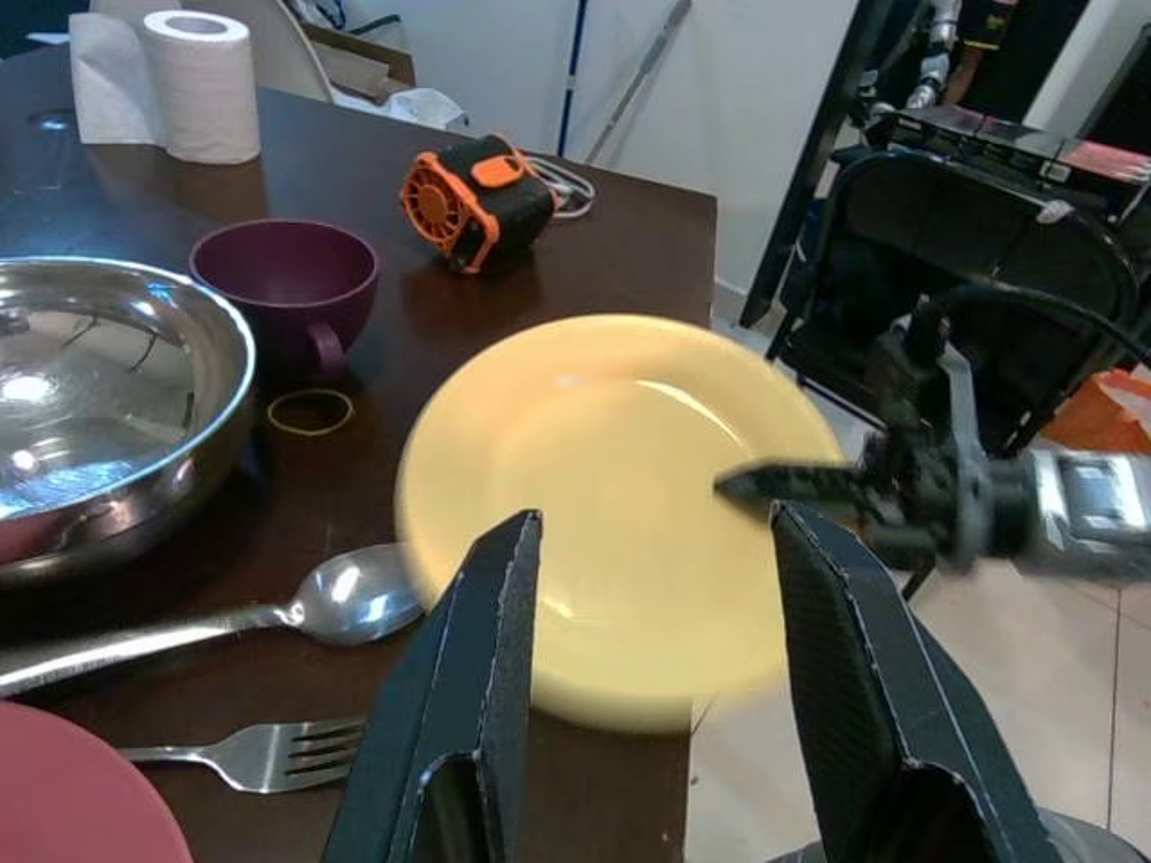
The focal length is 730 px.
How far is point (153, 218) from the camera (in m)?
0.551
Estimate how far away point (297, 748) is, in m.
0.263
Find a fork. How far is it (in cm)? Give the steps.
Pixel: (270, 756)
Opposite edges: (241, 730), (246, 791)
Apparent size = sqrt((246 - 241)^2 + (791 - 730)^2) = 61 px
True size: about 2.2 cm
Depth = focal length * true size / apparent size = 730 * 2.2 / 61 = 26.3 cm
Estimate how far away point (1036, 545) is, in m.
0.298
